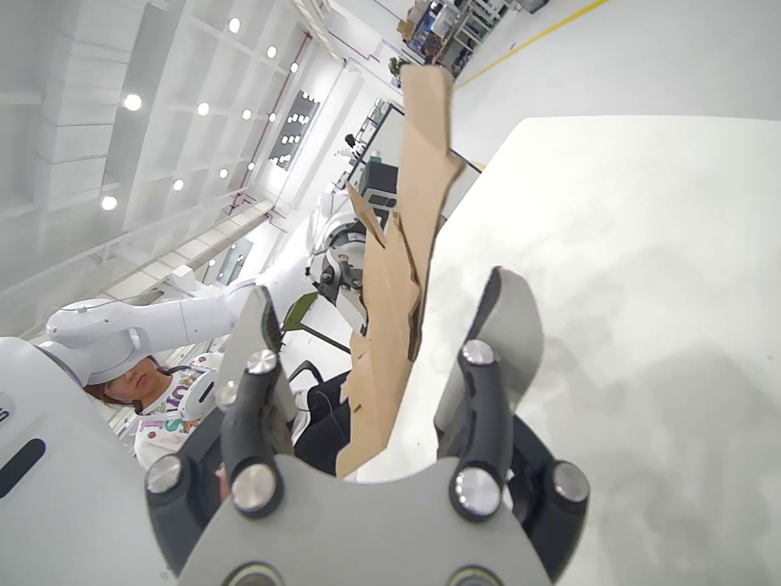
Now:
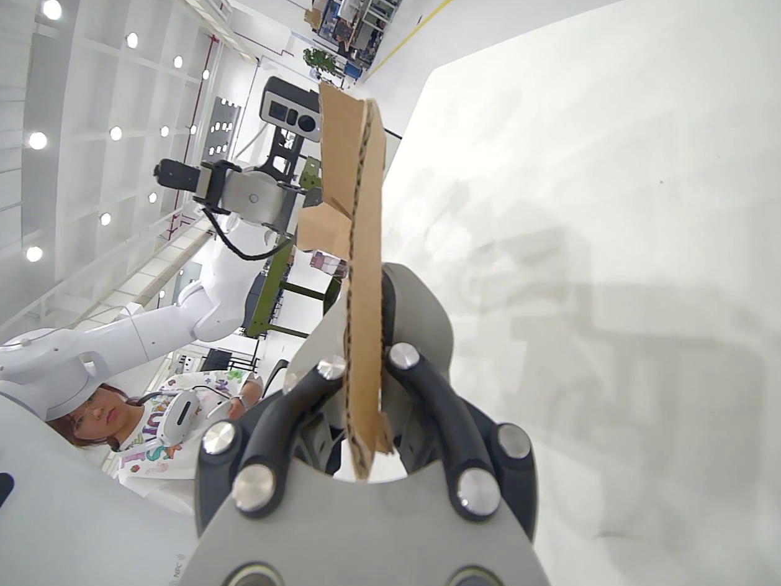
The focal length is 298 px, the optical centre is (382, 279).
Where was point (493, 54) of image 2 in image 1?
[599, 121]
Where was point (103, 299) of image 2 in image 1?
[161, 256]
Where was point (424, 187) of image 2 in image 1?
[492, 241]
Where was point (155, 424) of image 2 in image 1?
[179, 397]
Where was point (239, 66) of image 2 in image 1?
[327, 64]
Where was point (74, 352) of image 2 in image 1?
[123, 325]
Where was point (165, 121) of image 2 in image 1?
[249, 105]
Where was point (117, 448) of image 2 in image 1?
[139, 411]
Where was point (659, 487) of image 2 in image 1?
out of view
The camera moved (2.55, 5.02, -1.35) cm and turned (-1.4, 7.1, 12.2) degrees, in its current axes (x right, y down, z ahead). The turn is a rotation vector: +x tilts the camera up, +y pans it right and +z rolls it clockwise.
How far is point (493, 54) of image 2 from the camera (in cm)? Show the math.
Match in image 1: (599, 121)
Lens distortion: too large to triangulate
Depth: about 37.1 cm
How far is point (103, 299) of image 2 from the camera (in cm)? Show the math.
Match in image 1: (161, 256)
Lens distortion: too large to triangulate
Depth: about 494.5 cm
